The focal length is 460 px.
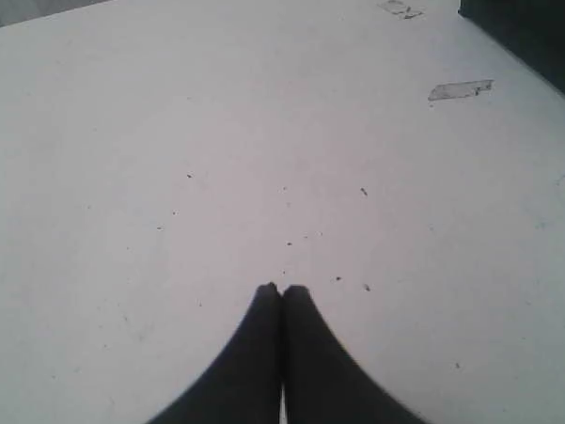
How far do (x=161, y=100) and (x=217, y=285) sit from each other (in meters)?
0.235

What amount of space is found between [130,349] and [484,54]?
37.5 centimetres

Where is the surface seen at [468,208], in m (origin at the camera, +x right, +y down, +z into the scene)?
(0.117, -0.003, 0.295)

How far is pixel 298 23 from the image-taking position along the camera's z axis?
1.676ft

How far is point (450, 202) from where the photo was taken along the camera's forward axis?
0.983 feet

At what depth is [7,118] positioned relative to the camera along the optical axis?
45.6 centimetres

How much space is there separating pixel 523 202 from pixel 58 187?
336 millimetres

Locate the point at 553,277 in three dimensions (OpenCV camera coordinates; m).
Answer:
(0.144, 0.035, 0.252)

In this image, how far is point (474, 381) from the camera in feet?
0.724

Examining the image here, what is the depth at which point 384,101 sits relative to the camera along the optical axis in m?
0.388

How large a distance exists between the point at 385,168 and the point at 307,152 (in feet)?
0.201

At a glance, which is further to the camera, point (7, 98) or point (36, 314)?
point (7, 98)

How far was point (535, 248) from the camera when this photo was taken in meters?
0.267

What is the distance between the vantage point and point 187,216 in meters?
0.325

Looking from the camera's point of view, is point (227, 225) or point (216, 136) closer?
point (227, 225)

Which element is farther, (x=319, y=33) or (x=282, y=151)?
(x=319, y=33)

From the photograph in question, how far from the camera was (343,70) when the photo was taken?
0.431m

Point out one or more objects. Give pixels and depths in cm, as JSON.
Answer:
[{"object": "white table", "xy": [211, 160], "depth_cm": 36.6}]
